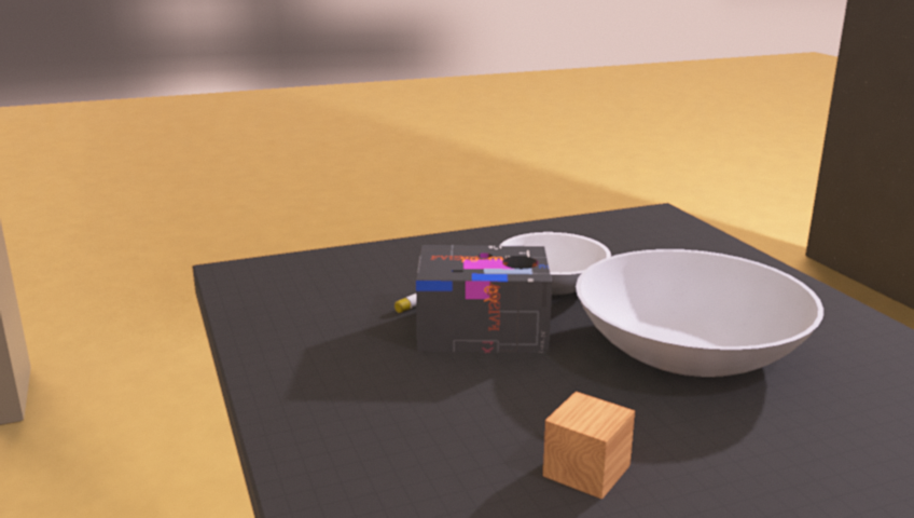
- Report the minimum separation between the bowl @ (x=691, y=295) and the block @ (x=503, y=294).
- 0.019 m
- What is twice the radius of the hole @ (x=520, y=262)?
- 0.028 m
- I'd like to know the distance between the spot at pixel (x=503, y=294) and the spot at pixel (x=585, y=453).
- 0.169 m
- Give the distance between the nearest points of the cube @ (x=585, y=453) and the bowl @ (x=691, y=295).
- 0.075 m
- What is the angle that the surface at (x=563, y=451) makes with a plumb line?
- 0°
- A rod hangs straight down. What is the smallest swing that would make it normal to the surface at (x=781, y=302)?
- 55°
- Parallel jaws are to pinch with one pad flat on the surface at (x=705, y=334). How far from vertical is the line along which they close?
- 0°
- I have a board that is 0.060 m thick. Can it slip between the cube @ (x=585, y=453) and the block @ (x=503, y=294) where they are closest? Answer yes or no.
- yes
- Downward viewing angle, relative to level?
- 22°
